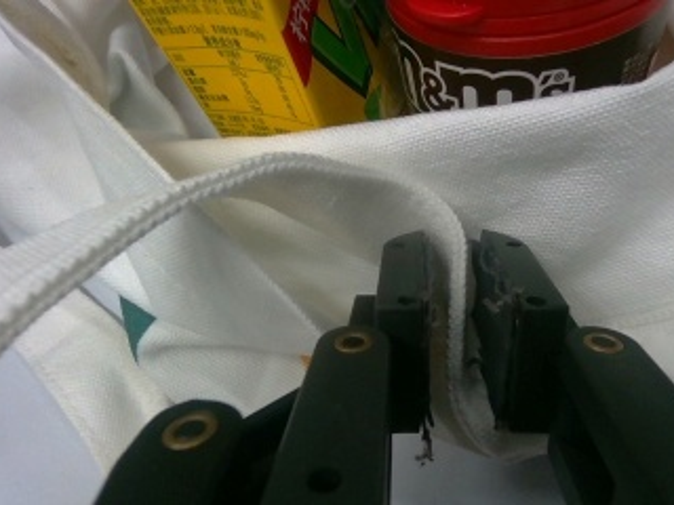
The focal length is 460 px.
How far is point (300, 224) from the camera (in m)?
0.116
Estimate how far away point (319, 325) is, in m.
0.101
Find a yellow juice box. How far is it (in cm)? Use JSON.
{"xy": [283, 64], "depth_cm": 10.1}
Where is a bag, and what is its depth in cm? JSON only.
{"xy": [668, 184], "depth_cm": 10.6}
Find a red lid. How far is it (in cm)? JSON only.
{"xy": [498, 28], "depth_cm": 8.5}
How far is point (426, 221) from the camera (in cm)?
9.1
